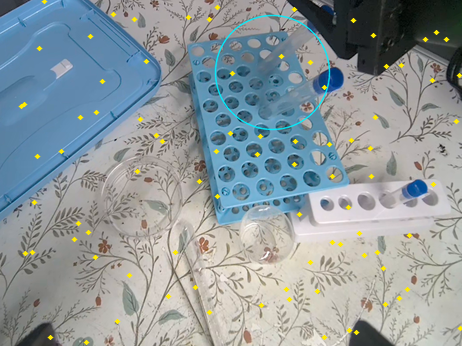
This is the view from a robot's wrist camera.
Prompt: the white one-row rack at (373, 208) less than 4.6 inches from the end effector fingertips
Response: No

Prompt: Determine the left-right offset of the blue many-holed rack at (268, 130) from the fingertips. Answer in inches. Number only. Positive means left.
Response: -2.9

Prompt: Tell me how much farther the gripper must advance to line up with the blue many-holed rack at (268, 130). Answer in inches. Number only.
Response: 9.3

